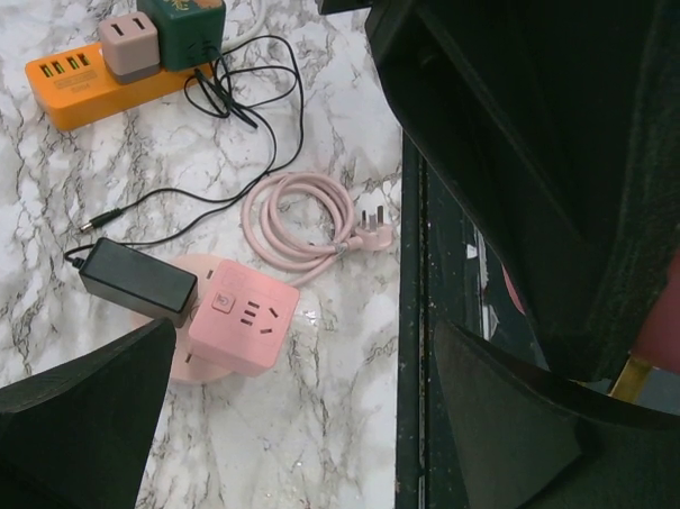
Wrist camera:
<question>Two claims: the green cube at (189,25) is to the left of the orange power strip, or the green cube at (189,25) is to the right of the orange power strip, from the camera's view. Which direction appears in the true claim: right or left?</question>
<answer>right</answer>
<question>If you listed the objects in the order a Hebrew reader scans a line, which comes first, the green cube at (189,25) or the orange power strip?</question>
<answer>the green cube</answer>
<question>Should a rope on the black adapter be pulled rightwards to centre it in the frame?</question>
<answer>yes</answer>
